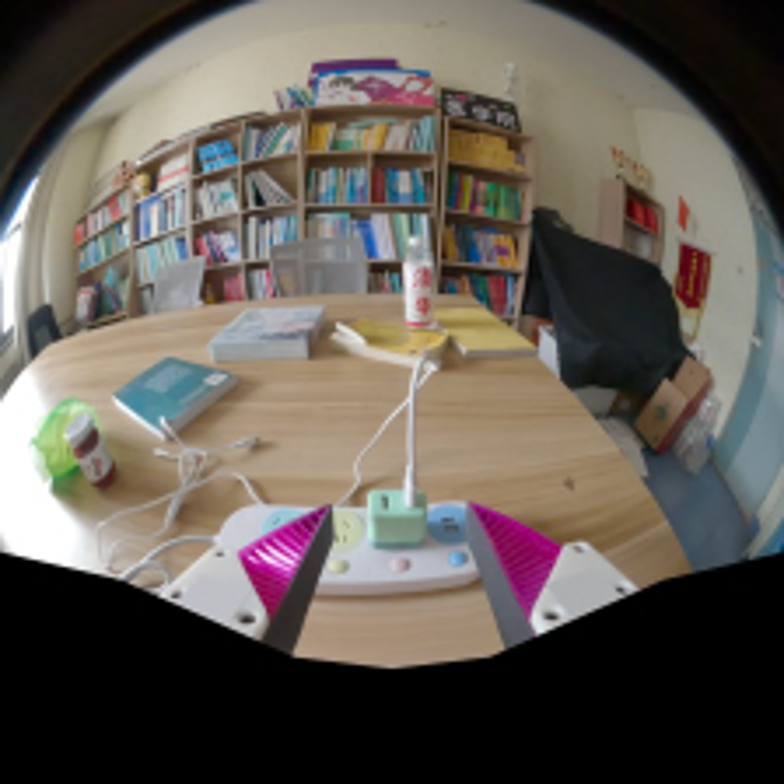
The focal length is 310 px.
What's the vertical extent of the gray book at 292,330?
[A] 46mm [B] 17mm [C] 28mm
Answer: A
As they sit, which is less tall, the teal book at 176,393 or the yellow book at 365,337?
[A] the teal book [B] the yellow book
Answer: A
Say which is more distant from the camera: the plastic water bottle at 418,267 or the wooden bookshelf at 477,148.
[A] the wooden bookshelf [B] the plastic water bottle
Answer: A
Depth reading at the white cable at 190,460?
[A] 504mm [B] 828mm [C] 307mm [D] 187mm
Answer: C
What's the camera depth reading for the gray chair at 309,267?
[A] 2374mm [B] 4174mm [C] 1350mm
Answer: C
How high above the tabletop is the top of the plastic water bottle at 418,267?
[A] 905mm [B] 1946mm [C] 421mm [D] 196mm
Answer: D
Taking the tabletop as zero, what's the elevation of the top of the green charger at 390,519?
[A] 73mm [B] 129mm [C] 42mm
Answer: A
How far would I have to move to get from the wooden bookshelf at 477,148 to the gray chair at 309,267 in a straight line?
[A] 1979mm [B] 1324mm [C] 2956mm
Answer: B
